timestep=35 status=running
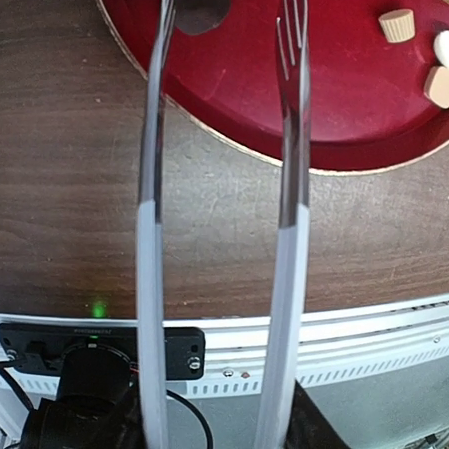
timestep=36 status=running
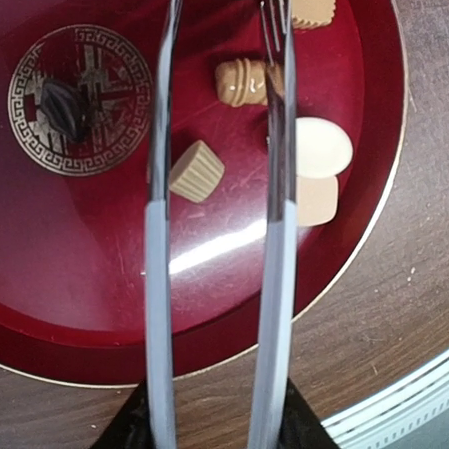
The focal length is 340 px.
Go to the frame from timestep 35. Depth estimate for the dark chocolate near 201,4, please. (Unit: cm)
15.0 cm.
